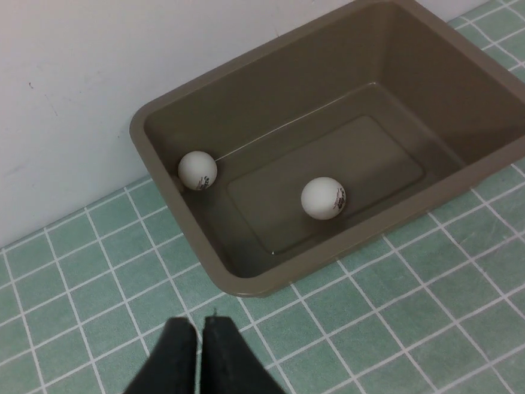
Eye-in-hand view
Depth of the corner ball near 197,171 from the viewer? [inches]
21.1
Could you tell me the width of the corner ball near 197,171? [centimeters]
4.0
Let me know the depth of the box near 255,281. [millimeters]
401
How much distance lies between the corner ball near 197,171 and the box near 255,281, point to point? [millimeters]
169
